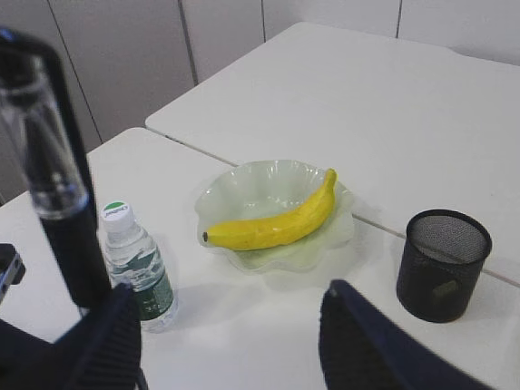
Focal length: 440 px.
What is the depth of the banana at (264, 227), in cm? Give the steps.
Actual span: about 16.8 cm
Opposite edges: (225, 247), (334, 194)
Apparent span = sqrt((334 - 225)^2 + (247 - 194)^2) = 121 px
Distance from the camera = focal length * actual span / apparent span = 440 * 16.8 / 121 = 61.1 cm
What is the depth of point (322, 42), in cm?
114.5
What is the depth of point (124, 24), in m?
1.443
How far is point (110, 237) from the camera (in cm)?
46.6
